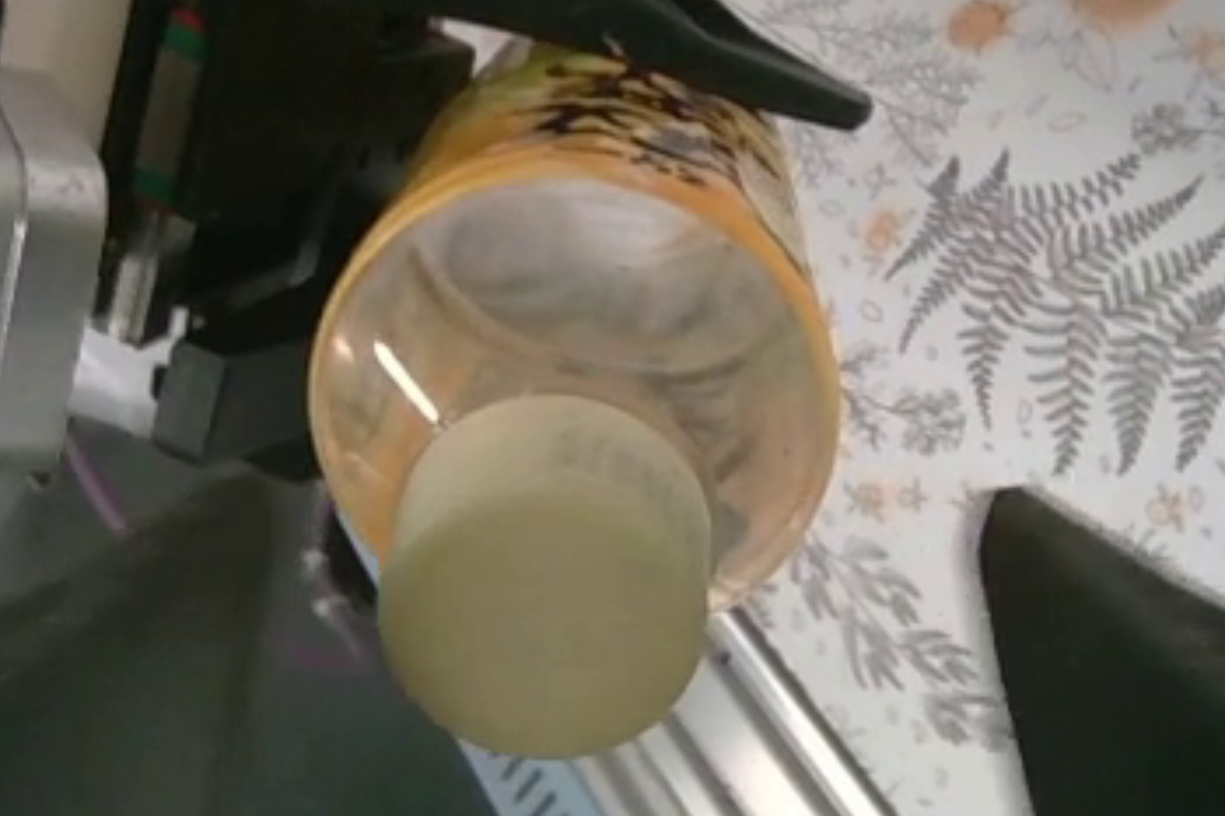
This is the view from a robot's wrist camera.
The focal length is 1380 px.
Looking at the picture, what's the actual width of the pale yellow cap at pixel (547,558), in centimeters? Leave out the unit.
3
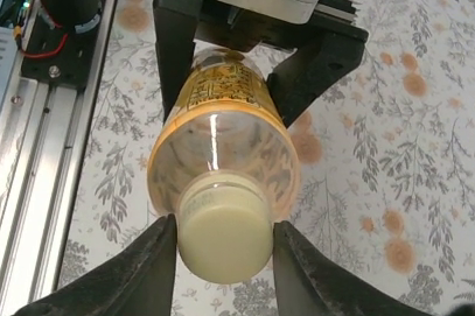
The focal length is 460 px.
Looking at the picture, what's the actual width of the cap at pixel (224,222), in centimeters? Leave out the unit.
3
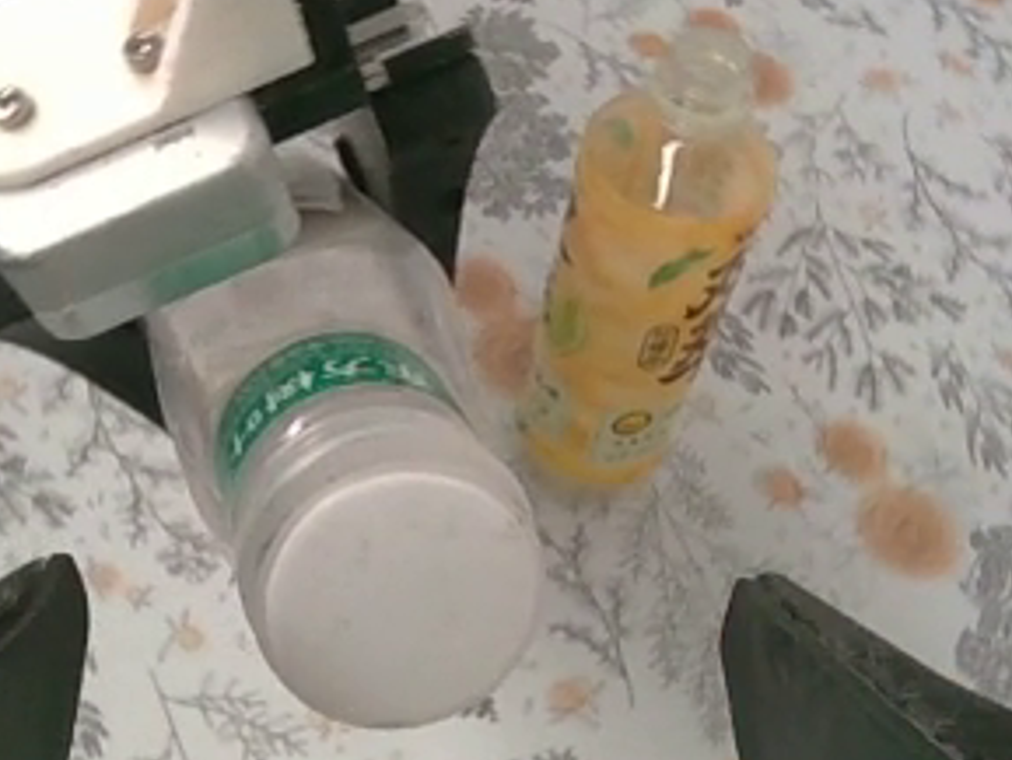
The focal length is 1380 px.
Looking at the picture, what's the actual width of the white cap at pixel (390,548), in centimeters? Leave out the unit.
4
